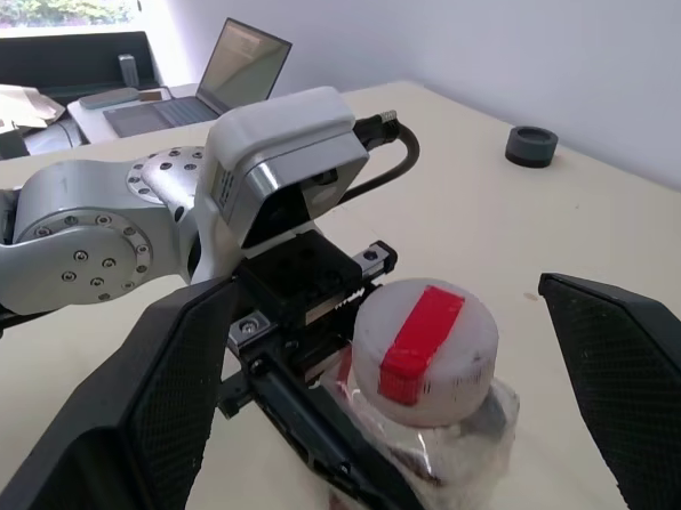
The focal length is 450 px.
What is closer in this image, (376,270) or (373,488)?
(373,488)

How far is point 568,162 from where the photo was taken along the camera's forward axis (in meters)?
0.615

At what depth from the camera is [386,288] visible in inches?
5.28

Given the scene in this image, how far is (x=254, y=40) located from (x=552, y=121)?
72.0 cm

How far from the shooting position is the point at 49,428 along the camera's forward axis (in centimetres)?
5.7

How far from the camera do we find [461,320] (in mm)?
116

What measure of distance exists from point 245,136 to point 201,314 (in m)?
0.061

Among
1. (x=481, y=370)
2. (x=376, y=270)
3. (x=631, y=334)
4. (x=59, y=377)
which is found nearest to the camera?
(x=631, y=334)

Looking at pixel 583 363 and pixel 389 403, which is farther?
pixel 389 403

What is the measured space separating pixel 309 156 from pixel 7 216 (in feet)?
0.526

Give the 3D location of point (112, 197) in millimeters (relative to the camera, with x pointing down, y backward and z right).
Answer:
(-25, -199, -100)

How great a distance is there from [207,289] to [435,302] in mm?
60

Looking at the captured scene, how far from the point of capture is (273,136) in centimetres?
12.6

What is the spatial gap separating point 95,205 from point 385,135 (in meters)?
0.126

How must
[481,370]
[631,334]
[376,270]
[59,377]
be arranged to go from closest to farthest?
[631,334], [481,370], [376,270], [59,377]

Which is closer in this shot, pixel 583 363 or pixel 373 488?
pixel 583 363

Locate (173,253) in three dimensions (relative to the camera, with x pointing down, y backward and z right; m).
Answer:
(0.000, -0.219, -0.081)

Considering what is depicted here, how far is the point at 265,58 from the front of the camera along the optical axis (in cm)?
102.6

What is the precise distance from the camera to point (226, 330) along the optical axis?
95 millimetres

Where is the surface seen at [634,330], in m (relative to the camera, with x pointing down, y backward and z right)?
(0.012, -0.071, 0.047)

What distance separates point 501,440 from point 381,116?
118mm

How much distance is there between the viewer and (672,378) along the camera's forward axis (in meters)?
0.063

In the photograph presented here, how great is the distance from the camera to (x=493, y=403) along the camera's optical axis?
13.3 cm
